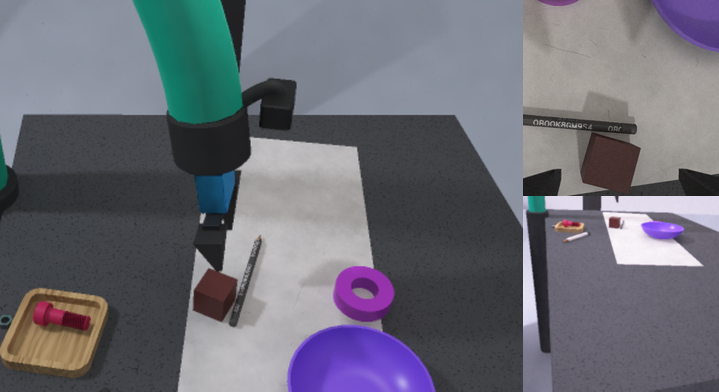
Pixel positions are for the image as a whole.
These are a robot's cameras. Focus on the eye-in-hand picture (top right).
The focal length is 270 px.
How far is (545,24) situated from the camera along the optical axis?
0.234 m

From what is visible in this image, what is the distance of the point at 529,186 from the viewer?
0.369ft

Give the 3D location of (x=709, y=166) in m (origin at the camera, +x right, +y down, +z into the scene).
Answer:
(0.082, 0.064, 0.258)

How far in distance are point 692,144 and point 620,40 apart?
0.380 ft

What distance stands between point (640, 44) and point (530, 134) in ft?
0.411

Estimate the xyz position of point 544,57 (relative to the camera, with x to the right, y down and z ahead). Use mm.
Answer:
(-66, -35, 233)

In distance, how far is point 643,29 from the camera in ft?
0.826

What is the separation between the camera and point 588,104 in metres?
0.238

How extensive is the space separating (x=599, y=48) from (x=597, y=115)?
2.33 inches

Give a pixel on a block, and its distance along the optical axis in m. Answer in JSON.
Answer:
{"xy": [609, 163], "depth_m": 0.204}

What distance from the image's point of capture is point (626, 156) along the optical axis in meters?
0.206

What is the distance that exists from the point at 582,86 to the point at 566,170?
0.074 metres

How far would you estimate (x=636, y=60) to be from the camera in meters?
0.249

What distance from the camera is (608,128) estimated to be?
0.232 metres

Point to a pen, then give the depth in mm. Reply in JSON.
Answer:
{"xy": [552, 122], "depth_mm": 222}

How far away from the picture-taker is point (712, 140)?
26.0 centimetres
